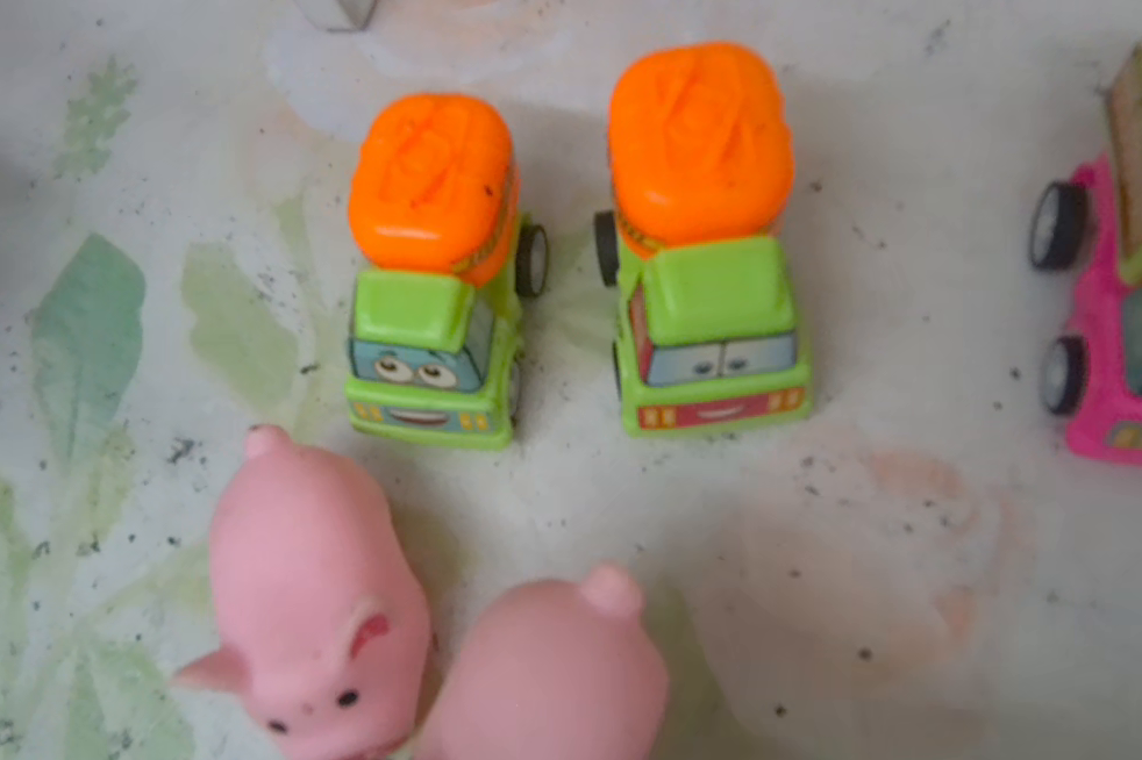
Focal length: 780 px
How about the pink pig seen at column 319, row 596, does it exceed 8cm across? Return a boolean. false
